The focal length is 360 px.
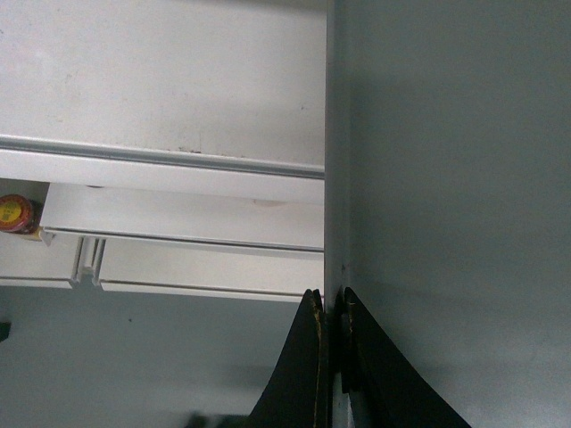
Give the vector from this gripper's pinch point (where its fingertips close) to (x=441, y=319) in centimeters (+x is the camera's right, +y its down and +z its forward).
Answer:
(3.4, 0.6, 0.5)

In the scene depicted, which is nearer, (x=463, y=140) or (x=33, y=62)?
(x=463, y=140)

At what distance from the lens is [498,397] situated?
0.330 feet

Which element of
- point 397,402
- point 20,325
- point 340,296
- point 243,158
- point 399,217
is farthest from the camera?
point 20,325

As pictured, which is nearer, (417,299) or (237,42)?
(417,299)

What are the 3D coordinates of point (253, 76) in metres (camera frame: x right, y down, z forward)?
(-0.029, -0.104, 0.257)

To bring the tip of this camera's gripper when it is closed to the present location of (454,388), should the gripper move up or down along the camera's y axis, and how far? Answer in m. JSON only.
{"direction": "down", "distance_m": 0.024}

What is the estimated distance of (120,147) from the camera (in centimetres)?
23.8

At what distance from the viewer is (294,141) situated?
24.7 cm

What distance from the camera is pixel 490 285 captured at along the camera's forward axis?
0.11 metres

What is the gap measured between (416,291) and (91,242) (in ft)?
2.86

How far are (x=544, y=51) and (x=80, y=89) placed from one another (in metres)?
0.27

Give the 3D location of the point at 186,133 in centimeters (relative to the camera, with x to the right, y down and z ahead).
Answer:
(-7.3, -6.0, 24.2)

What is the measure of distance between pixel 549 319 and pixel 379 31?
11.4cm

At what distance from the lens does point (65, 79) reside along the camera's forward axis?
9.63 inches

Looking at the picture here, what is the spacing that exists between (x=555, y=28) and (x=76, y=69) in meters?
0.28

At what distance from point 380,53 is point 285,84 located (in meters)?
0.14

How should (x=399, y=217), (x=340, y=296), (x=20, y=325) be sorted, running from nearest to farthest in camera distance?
1. (x=340, y=296)
2. (x=399, y=217)
3. (x=20, y=325)

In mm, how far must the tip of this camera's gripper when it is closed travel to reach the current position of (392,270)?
23

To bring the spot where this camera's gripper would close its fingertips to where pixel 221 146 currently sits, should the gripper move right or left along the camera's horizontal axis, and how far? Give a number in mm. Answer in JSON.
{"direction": "left", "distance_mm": 58}

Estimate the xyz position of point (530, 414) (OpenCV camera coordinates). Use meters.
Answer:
(0.067, 0.055, 0.103)

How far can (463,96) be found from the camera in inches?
4.97

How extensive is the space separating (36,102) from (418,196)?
25.5 centimetres

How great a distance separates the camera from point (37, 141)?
0.23m

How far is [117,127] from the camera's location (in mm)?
239

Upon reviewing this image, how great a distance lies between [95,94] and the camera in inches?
9.59

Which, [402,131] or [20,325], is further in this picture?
[20,325]
